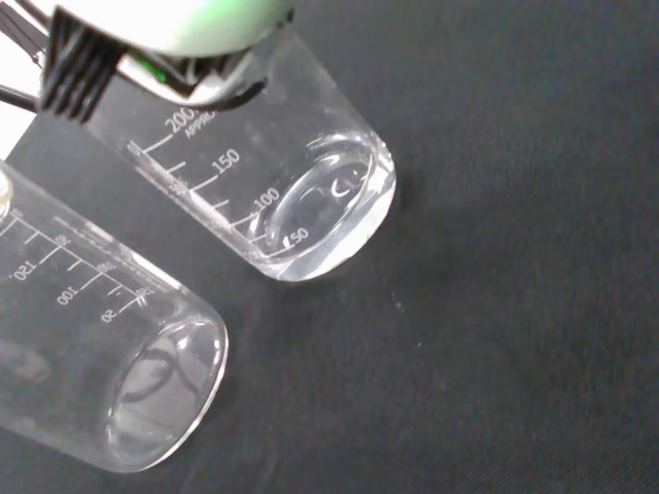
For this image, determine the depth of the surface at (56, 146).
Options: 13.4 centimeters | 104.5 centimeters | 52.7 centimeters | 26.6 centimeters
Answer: 52.7 centimeters
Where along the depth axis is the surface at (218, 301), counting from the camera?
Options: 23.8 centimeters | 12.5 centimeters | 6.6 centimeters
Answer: 23.8 centimeters
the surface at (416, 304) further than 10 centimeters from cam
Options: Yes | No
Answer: Yes
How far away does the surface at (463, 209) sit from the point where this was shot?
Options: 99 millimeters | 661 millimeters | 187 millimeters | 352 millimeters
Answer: 187 millimeters
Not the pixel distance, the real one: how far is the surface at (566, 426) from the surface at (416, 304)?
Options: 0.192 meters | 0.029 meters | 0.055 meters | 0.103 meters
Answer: 0.055 meters
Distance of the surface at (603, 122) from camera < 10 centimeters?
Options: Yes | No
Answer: No
